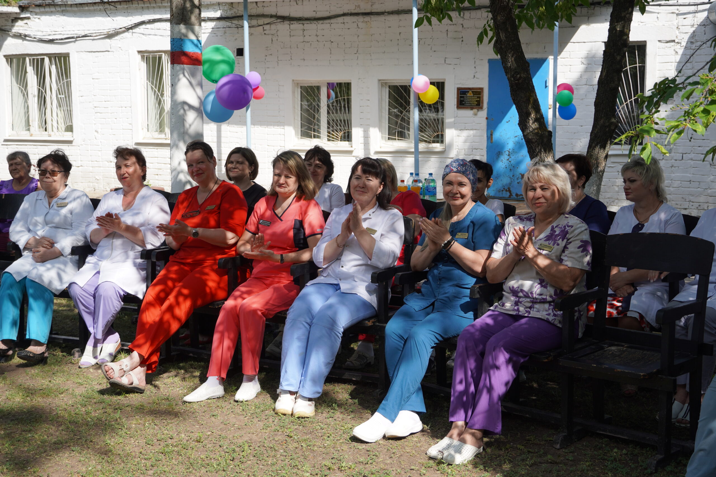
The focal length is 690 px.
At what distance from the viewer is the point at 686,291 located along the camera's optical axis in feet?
13.1

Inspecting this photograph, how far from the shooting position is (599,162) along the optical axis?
537cm

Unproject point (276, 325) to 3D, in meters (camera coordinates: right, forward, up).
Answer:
(-0.64, 5.40, -0.69)

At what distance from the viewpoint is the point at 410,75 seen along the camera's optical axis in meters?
11.7

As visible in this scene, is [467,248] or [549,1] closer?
[467,248]

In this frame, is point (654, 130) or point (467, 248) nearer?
point (654, 130)

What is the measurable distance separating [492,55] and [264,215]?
296 inches

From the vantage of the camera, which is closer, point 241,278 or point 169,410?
point 169,410

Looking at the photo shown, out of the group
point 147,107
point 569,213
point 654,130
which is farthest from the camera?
point 147,107

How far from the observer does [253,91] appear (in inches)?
441

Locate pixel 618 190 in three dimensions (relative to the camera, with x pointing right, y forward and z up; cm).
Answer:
(406, 1070, 75)

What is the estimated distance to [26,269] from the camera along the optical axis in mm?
5184

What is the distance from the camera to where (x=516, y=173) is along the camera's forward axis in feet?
37.5

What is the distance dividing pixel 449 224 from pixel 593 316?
1.02 m

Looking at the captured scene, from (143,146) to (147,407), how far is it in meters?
10.1

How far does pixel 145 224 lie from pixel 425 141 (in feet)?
24.9

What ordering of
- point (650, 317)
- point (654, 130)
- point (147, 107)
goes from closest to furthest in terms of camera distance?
point (654, 130), point (650, 317), point (147, 107)

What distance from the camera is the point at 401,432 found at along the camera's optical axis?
12.0ft

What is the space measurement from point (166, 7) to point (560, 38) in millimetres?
7285

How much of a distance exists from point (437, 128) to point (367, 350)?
757 cm

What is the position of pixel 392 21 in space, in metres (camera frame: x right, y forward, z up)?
(0.59, 11.71, 3.70)

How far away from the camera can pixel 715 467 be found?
2174mm

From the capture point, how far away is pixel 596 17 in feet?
34.3
